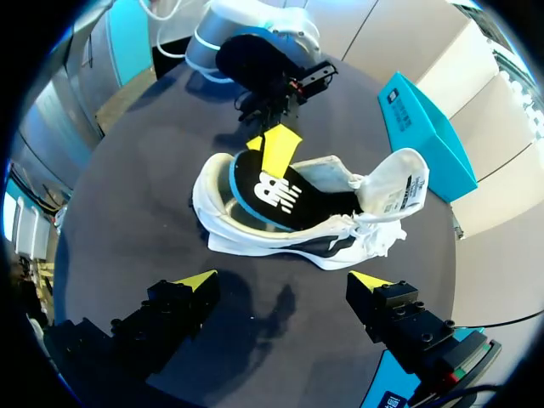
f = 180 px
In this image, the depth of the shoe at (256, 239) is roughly 15.0 cm.
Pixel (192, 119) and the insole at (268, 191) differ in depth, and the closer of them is the insole at (268, 191).
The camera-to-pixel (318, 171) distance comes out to 16.5 cm.
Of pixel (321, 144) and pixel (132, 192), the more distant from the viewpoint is pixel (321, 144).
